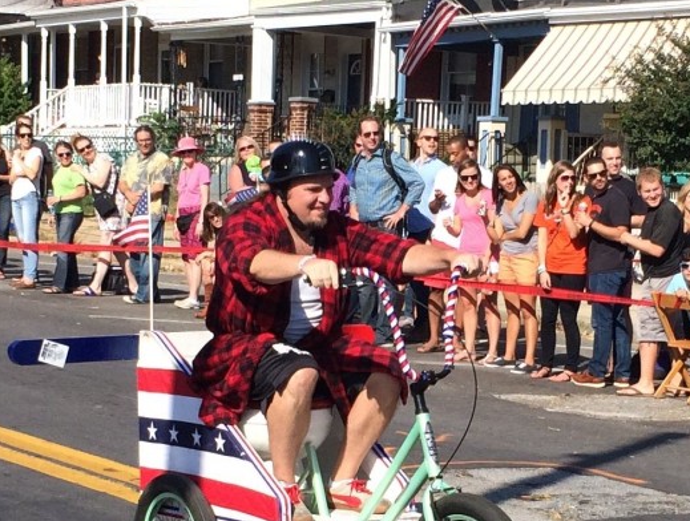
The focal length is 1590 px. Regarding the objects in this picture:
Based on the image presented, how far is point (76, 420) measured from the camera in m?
10.7

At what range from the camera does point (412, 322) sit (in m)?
15.6

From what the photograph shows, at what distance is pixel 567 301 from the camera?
14.4 metres

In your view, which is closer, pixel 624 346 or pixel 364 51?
pixel 624 346

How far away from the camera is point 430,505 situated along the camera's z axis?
5.77 metres

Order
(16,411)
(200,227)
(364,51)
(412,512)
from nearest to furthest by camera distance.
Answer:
1. (412,512)
2. (16,411)
3. (200,227)
4. (364,51)

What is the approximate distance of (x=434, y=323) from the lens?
1536 centimetres

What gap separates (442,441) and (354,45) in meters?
26.4

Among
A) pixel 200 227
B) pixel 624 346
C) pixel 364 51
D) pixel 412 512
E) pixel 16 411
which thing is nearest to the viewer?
pixel 412 512

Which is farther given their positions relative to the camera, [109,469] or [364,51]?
[364,51]

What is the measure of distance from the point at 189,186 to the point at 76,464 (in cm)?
850

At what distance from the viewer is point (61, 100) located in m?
40.0

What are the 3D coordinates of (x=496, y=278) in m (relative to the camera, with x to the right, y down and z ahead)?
(1.44, 0.17, 15.11)

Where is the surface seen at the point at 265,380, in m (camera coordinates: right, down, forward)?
(-0.31, 0.47, 6.13)

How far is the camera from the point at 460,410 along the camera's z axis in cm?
1190

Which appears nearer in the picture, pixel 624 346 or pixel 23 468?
pixel 23 468

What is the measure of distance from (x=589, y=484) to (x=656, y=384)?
15.6ft

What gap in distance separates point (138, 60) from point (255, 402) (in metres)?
34.0

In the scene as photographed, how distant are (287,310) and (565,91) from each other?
21.3 metres

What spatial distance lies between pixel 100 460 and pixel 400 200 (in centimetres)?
647

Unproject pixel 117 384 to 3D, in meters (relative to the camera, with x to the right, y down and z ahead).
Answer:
(-1.76, 0.96, 12.24)

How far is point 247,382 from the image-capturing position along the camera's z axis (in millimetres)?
6209

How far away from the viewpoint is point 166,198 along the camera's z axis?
1912 cm
